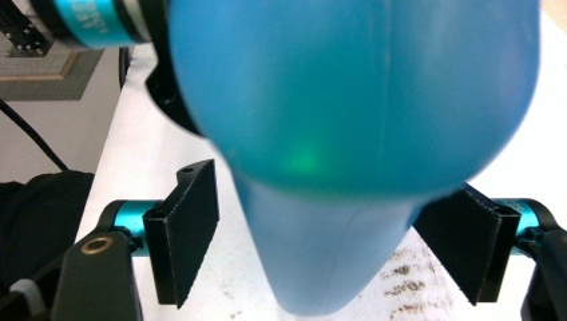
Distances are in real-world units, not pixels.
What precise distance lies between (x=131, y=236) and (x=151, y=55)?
1.075ft

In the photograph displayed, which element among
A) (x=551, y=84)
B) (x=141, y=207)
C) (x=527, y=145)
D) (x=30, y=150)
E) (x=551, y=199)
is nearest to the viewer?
(x=141, y=207)

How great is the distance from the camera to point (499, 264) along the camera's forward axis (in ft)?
0.21

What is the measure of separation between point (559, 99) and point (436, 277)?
235mm

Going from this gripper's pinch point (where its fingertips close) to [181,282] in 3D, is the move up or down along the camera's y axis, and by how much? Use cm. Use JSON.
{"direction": "down", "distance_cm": 2.3}

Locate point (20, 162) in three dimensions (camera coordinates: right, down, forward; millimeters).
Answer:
(-970, 9, 1066)

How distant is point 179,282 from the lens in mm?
68

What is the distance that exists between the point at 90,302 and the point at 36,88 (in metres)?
1.73

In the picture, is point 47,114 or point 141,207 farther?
point 47,114

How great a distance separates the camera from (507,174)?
0.797 feet

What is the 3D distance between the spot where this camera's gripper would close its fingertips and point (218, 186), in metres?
0.15

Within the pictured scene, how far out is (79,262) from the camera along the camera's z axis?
52 millimetres

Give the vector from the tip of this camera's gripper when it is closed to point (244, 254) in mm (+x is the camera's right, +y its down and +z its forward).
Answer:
(-37, 63, 100)

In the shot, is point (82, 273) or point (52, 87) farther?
point (52, 87)

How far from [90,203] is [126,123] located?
8.5 cm

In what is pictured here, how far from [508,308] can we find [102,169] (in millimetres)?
328

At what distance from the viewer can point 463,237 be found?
72 millimetres

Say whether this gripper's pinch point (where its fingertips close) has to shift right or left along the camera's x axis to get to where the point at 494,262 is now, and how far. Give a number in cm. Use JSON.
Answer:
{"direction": "right", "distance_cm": 3.9}

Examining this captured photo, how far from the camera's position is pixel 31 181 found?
15.78 inches

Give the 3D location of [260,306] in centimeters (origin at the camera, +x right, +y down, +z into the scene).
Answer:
(-1.5, 9.8, 19.4)

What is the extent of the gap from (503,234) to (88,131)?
142.4 centimetres

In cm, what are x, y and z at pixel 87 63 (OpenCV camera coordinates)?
(-94.8, -46.8, 139.8)

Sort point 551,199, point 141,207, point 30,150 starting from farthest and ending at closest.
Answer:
point 30,150 → point 551,199 → point 141,207

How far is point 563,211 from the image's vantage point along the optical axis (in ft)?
0.74

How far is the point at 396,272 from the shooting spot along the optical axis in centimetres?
20.4

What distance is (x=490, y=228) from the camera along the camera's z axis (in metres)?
0.06

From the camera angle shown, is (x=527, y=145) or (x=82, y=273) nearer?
(x=82, y=273)
